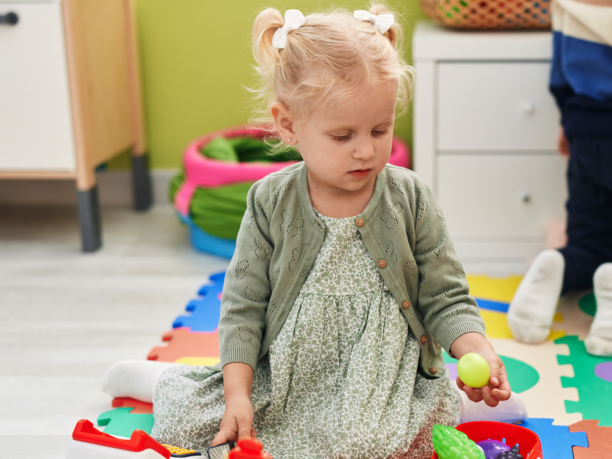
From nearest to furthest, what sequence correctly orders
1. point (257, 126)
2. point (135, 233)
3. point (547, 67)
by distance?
1. point (257, 126)
2. point (547, 67)
3. point (135, 233)

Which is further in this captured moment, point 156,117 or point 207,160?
point 156,117

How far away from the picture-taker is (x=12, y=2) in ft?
5.07

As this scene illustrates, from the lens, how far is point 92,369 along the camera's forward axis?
1.16m

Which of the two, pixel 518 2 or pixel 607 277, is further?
pixel 518 2

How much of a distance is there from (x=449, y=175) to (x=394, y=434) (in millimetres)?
851

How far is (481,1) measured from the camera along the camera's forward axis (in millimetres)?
1528

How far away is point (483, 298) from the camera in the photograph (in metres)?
1.37

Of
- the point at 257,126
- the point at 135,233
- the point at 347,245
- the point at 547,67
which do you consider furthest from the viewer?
the point at 135,233

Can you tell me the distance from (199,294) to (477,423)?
69cm

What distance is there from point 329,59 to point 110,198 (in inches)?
58.0

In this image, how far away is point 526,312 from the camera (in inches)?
46.3

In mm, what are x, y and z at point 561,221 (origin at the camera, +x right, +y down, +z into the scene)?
(520, -16, 1525)

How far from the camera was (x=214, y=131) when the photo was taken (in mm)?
2058

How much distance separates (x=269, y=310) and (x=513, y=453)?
0.31m

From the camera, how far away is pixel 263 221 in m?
0.89

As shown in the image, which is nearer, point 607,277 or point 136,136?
point 607,277

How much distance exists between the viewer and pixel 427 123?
5.02 ft

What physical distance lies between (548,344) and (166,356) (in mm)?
595

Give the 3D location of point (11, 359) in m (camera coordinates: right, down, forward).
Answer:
(-0.46, 0.20, 1.21)

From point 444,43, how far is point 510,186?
1.05 ft

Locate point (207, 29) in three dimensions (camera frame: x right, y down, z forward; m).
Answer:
(-0.26, -0.52, 1.98)

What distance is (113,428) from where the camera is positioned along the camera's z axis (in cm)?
98
